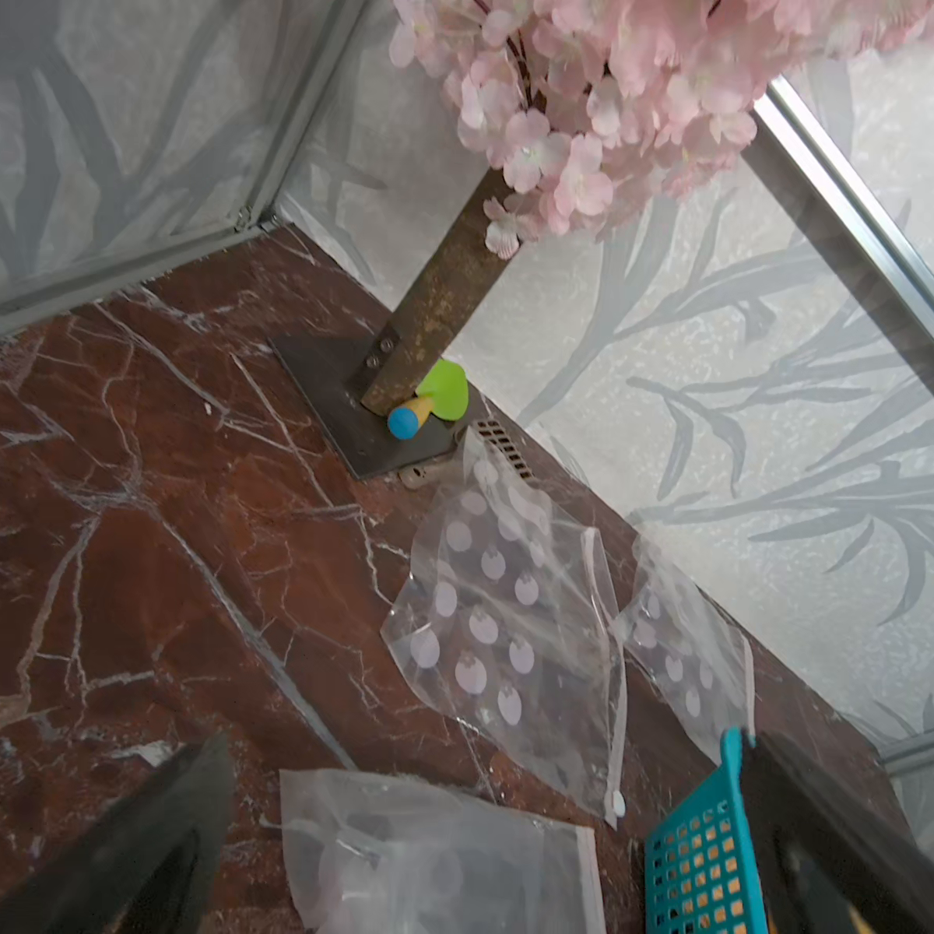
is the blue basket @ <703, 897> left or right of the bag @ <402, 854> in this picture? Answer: right
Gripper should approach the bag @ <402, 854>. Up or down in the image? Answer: down
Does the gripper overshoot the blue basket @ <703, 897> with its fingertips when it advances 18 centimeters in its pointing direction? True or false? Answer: true
